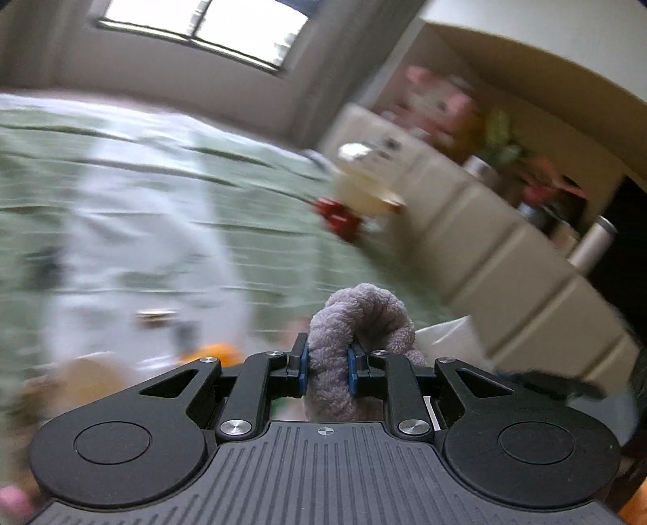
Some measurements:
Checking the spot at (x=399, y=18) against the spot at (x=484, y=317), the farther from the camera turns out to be the spot at (x=399, y=18).
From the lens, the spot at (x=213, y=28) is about 1.33 metres away.
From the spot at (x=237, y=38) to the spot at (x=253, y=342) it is 1.92 metres.
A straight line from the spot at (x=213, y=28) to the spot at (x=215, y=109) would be 0.57 metres long.
